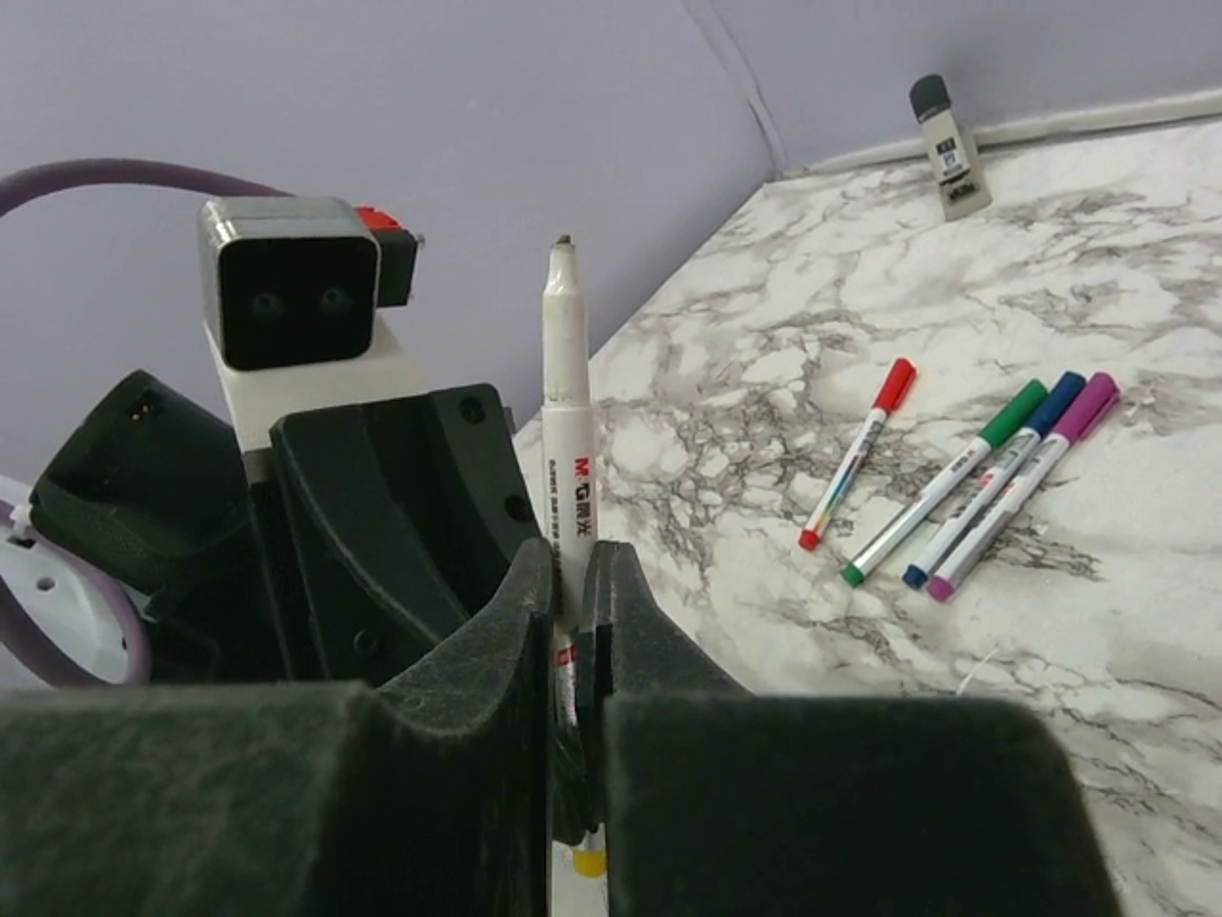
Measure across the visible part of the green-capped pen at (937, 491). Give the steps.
Real size: about 14.2 cm
Edge pixels: (847, 582), (1044, 384)
Size in pixels = sqrt((1044 - 847)^2 + (582 - 384)^2) = 279 px
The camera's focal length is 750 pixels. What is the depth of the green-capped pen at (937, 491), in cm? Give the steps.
Distance from the camera = focal length * real size / size in pixels = 750 * 14.2 / 279 = 38.2 cm
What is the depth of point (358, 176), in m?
0.665
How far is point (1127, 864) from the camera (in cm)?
23.8
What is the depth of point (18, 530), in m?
0.274
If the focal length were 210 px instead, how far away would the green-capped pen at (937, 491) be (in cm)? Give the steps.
Distance from the camera = focal length * real size / size in pixels = 210 * 14.2 / 279 = 10.7 cm
